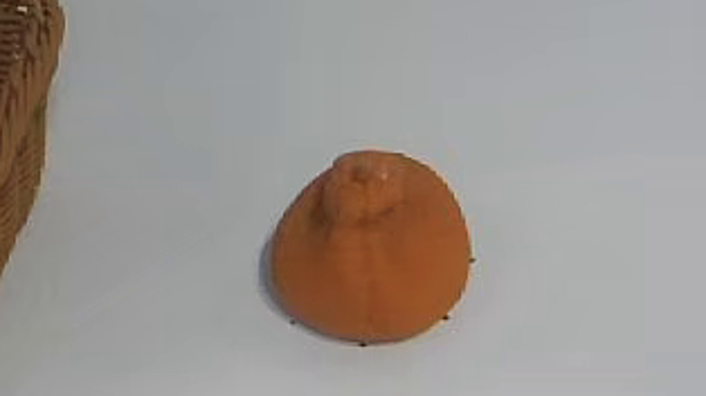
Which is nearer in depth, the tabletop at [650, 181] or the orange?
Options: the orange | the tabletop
the orange

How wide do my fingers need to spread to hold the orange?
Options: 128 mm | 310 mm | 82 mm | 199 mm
82 mm

